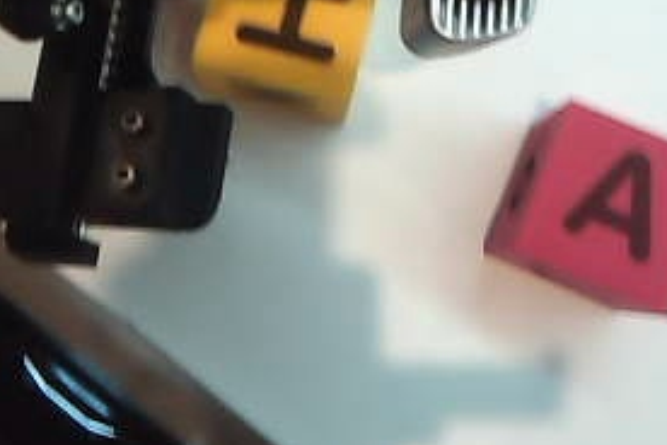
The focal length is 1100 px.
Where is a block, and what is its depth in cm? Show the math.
Pixel: (605, 201)
Opposite edges: (572, 287), (636, 128)
Size in the image = √((636 − 572)² + (287 − 128)²) = 171 px
True size ≈ 5.2 cm
Distance from the camera = focal length × true size ÷ size in the image = 1100 × 5.2 ÷ 171 = 33.5 cm
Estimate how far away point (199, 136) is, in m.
0.226
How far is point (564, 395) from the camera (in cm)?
36.9
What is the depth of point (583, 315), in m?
0.373
